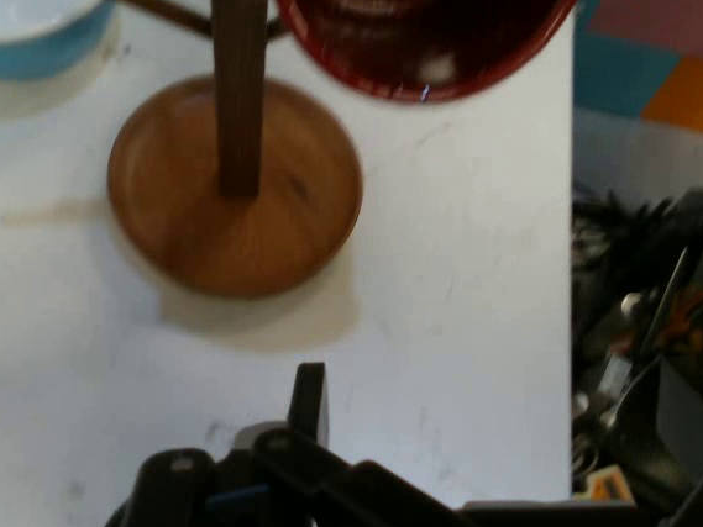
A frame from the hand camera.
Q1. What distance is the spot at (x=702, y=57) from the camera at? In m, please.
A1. roughly 1.076 meters

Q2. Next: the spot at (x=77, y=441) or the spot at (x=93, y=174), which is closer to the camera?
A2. the spot at (x=77, y=441)

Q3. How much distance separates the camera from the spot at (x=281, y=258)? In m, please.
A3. roughly 0.419 meters

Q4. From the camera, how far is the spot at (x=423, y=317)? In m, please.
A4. roughly 0.424 meters

